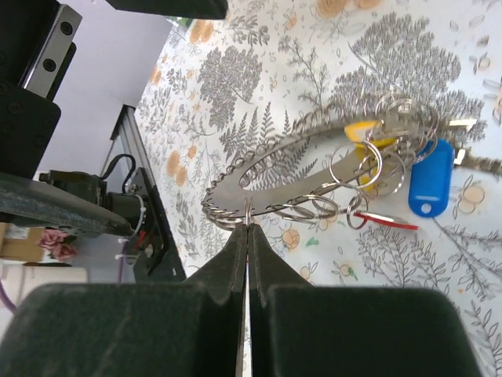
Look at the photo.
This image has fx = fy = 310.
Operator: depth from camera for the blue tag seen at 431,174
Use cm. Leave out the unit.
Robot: 18
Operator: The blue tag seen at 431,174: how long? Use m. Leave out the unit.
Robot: 0.04
